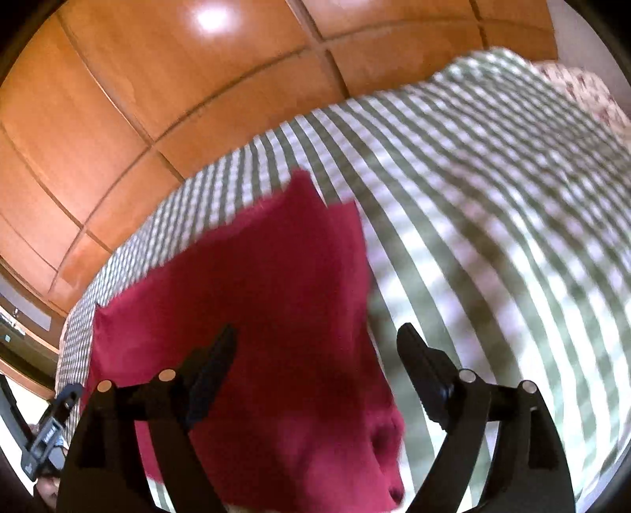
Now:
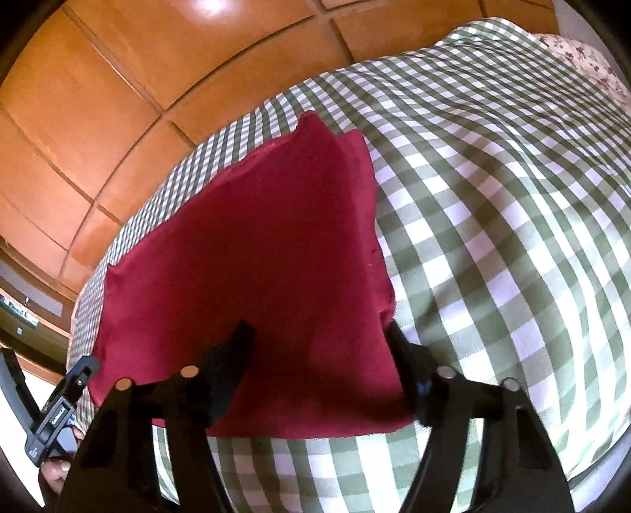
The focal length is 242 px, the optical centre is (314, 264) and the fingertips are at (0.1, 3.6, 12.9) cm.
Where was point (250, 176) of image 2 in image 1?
[236, 240]
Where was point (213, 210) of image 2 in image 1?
[198, 268]
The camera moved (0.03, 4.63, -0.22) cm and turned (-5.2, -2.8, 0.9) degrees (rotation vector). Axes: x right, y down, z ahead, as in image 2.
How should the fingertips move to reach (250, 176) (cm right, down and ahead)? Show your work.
In image 1: (236, 240)
Lens distortion: too large to triangulate
Depth ≈ 20.7 cm
Right of the camera ≈ -5.9 cm
Down from the camera ≈ -8.1 cm
From the fingertips = (right, down, depth) − fingertips = (-5.9, -8.1, 20.7) − (0.1, 3.6, 12.9) = (-6.0, -11.7, 7.8) cm
Between the fingers? no
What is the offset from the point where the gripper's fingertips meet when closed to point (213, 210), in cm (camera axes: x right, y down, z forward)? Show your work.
In image 1: (198, 268)
Lens distortion: too large to triangulate
Depth ≈ 21.1 cm
Right of the camera ≈ -9.6 cm
Down from the camera ≈ -5.1 cm
From the fingertips = (right, down, depth) − fingertips = (-9.6, -5.1, 21.1) − (0.1, 3.6, 12.9) = (-9.7, -8.7, 8.2) cm
Between the fingers? no
